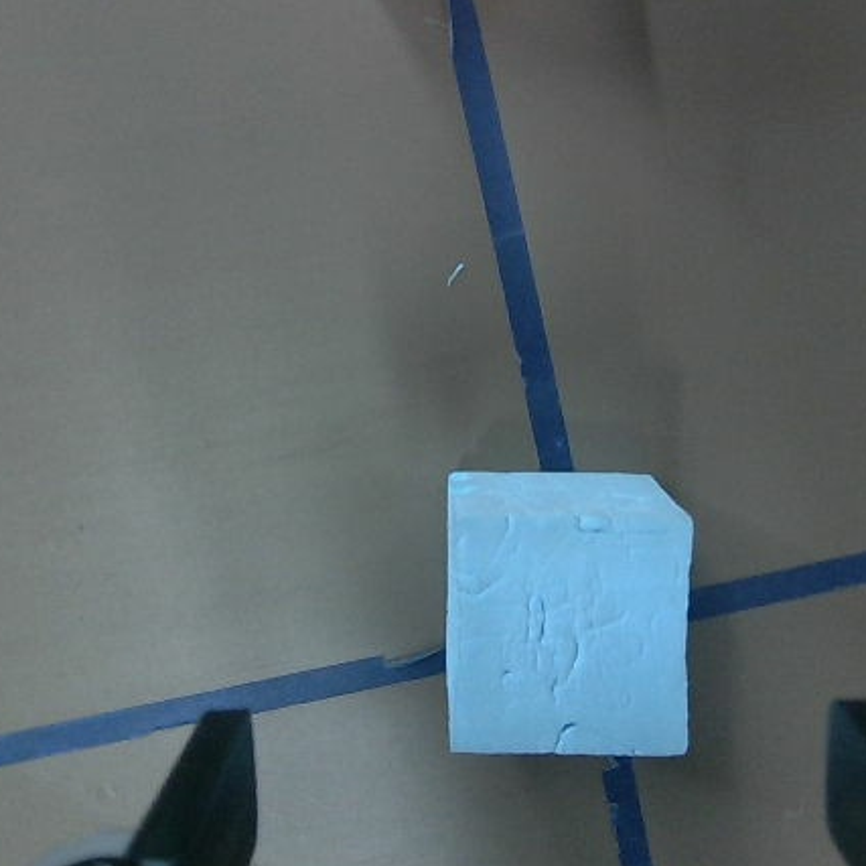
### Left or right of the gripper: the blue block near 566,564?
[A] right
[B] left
[A]

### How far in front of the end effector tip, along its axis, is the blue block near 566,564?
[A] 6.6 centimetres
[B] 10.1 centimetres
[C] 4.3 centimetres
[A]

